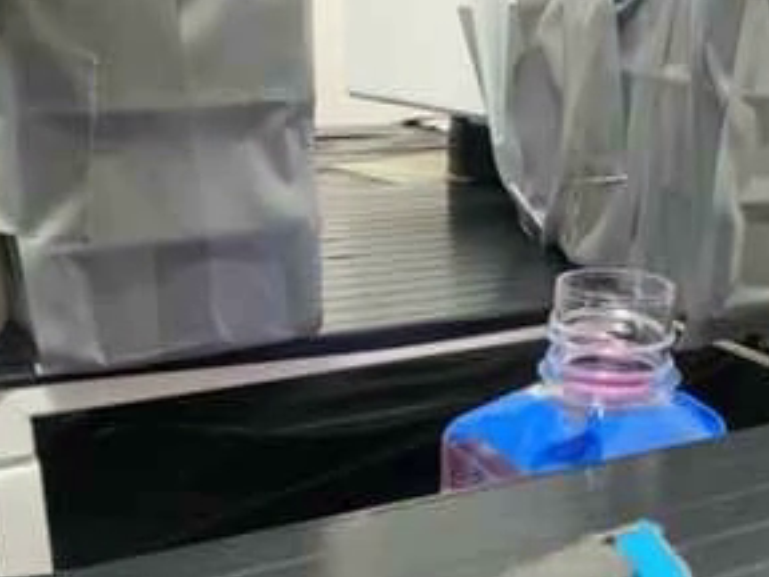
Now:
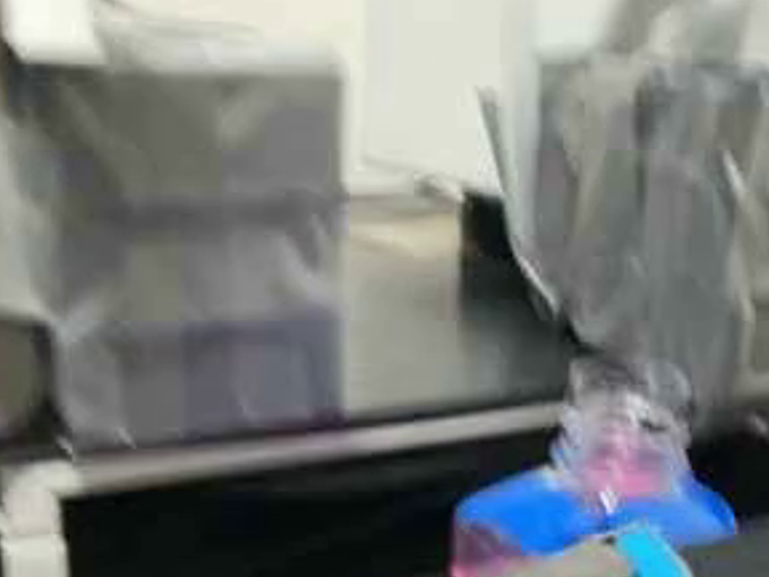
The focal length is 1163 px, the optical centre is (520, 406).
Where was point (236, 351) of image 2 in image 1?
[209, 267]
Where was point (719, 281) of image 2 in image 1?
[708, 192]
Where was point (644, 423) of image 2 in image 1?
[633, 337]
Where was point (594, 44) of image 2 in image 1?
out of view
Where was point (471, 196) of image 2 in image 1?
[457, 122]
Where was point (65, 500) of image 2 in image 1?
[37, 419]
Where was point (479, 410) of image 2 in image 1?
[468, 332]
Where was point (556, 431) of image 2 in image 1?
[545, 348]
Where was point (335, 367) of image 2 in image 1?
[313, 284]
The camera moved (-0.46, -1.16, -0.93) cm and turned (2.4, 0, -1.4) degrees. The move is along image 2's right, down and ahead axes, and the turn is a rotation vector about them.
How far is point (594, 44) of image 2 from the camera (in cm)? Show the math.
In image 1: out of view, so can't triangulate
Estimated depth ≈ 54.8 cm
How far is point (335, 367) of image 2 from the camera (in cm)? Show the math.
In image 1: (313, 284)
Lens distortion: small
Without the rotation = (313, 284) rotated by (-2.4, 0, 1.4) degrees = (316, 328)
Shift in y = 328 − 367 = -39 px
Pixels from centre = 328 − 406 = -78 px
Depth = (focal length × move down − pixels from centre × move ahead) ÷ shift = (1163 × (-1.16) − (-78) × (-0.93)) ÷ (-39) = (-1349.08 − 72.54) ÷ (-39) = -1421.62 ÷ (-39) = 36.5 cm
